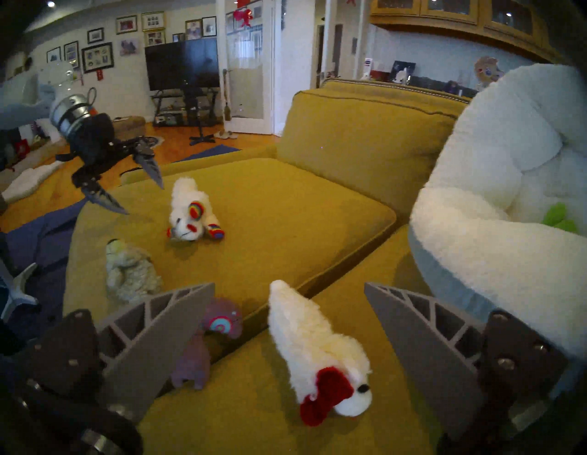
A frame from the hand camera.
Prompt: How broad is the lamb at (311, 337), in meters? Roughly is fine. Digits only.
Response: 0.07

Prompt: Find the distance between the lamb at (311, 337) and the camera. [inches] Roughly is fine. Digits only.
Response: 8

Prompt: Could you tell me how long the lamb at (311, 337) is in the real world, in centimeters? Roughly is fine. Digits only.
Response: 13

